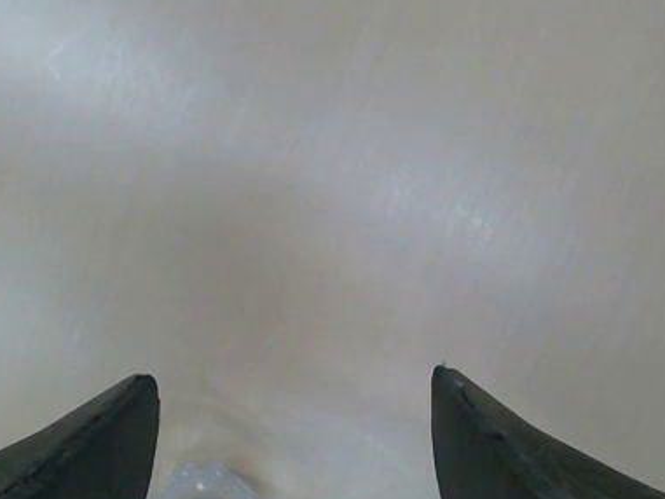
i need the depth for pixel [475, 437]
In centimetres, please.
From where the picture was taken, pixel [475, 437] is about 10.6 centimeters away.
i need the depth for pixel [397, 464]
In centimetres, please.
From where the picture was taken, pixel [397, 464] is about 27.8 centimeters away.
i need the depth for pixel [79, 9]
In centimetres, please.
From where the picture was taken, pixel [79, 9] is about 26.3 centimeters away.
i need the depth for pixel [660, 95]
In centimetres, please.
From where the picture was taken, pixel [660, 95] is about 27.3 centimeters away.
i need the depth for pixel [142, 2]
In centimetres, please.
From where the picture was taken, pixel [142, 2] is about 26.4 centimeters away.
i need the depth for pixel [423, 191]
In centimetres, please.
From where the picture was taken, pixel [423, 191] is about 27.2 centimeters away.
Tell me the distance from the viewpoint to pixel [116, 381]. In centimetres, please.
From where the picture was taken, pixel [116, 381] is about 27.2 centimeters away.
